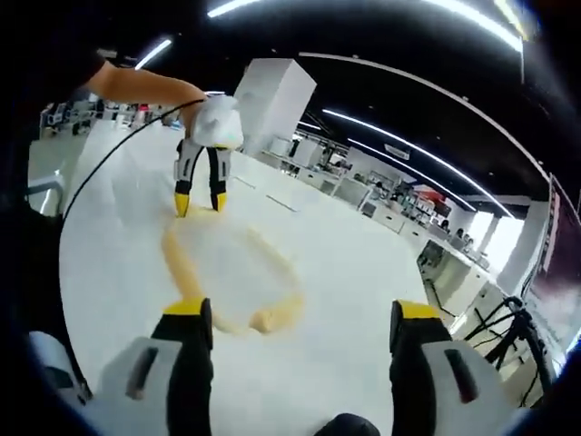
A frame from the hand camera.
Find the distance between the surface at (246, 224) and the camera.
36.8 cm

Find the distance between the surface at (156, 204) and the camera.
28.0 cm

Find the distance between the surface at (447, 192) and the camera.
419.0 cm

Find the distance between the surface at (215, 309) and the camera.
16.5 cm

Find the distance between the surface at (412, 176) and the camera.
456.8 cm

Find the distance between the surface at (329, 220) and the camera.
66.4 cm

